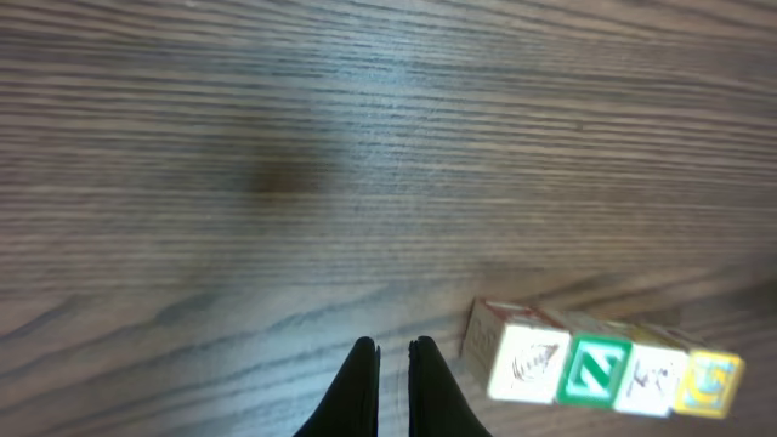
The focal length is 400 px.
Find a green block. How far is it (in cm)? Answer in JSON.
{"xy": [597, 362], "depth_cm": 16.0}
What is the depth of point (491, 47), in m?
0.161
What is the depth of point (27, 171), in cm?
13.4
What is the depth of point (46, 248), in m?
0.139
